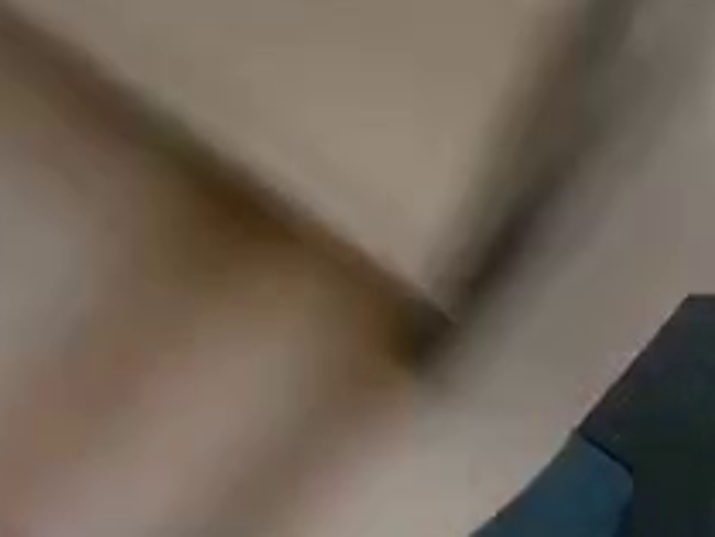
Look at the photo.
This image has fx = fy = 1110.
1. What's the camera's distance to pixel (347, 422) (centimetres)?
Its depth is about 30.4 cm.
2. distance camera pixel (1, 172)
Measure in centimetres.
Around 32.4 cm.
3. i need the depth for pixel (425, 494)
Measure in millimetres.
Somewhere near 298 mm.
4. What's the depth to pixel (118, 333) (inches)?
Roughly 12.1 in from the viewpoint.
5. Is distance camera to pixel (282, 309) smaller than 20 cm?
No.
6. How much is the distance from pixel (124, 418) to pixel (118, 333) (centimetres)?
Approximately 2.3 cm.
